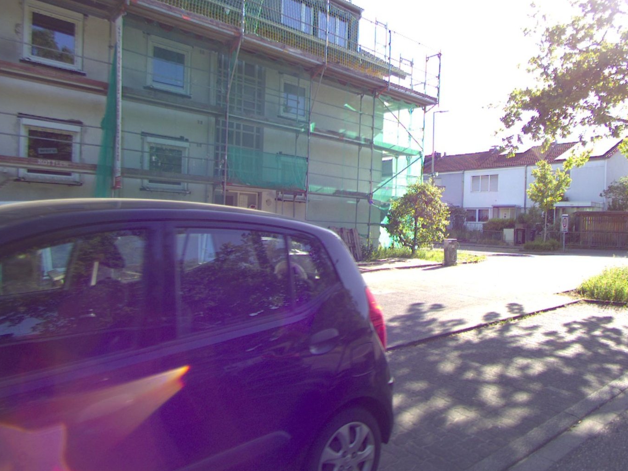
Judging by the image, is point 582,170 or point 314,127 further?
point 582,170

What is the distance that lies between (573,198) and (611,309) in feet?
89.8

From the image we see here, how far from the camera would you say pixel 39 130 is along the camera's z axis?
12156 millimetres

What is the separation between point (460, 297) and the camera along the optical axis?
8210 millimetres

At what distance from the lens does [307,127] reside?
15387 millimetres

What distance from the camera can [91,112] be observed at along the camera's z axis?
12.2m

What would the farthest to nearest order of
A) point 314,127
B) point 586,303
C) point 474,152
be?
point 474,152
point 314,127
point 586,303

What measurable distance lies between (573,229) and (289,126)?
72.1 ft

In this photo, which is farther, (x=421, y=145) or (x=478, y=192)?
(x=478, y=192)

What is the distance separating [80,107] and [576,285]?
12.8 meters

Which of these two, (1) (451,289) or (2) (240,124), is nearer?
(1) (451,289)

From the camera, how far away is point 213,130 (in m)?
14.3

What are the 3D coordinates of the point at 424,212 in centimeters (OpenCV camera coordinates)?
(382, -76, 1551)

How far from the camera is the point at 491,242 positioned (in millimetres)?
30980

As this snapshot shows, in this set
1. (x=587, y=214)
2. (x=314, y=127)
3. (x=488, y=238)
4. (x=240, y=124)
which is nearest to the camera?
(x=240, y=124)

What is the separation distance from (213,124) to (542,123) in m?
9.49

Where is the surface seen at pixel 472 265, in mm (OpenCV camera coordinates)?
(4778, 869, 13616)

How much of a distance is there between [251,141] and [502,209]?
30186mm

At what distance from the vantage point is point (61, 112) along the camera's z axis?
11.8 metres

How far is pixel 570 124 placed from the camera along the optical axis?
37.4 ft

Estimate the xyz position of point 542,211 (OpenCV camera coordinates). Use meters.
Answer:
(16.65, -1.64, 32.52)

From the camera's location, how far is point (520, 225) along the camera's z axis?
99.2ft

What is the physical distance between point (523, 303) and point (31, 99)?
1193cm
